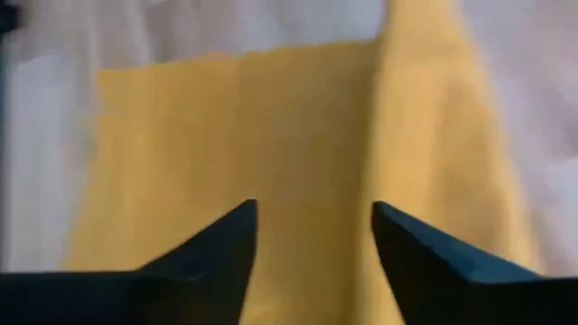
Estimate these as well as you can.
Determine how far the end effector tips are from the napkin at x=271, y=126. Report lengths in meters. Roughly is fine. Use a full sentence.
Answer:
The Euclidean distance from the gripper fingertips to the napkin at x=271, y=126 is 0.11 m.
